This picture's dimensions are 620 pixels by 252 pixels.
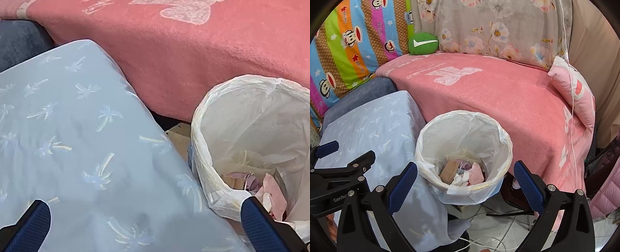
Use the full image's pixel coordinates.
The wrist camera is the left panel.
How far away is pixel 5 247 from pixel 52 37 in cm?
79.2

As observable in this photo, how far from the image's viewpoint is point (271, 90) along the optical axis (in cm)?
35.4

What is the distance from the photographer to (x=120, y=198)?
0.26 meters

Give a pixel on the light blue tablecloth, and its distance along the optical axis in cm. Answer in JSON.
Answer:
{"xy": [25, 158], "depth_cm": 30.9}

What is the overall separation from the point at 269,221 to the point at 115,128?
271 mm

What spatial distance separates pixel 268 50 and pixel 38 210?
410mm

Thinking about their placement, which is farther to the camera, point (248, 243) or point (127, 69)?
point (127, 69)

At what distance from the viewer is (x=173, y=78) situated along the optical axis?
49.9 cm

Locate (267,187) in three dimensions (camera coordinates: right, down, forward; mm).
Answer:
(217, 117, 411)

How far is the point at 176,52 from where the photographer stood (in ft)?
1.50

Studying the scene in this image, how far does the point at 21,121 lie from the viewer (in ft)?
1.18

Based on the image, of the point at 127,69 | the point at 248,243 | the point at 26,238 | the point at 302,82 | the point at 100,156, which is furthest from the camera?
the point at 127,69

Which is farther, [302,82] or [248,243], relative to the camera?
[302,82]

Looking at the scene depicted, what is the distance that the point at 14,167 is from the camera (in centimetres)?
29.8

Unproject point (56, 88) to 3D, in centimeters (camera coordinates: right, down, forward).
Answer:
(-18.2, -7.1, 40.9)

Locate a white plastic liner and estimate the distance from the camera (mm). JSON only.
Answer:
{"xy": [276, 150], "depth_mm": 428}

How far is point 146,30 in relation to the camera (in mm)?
465

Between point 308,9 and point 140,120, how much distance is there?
0.55 m

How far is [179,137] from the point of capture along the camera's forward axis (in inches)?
23.91
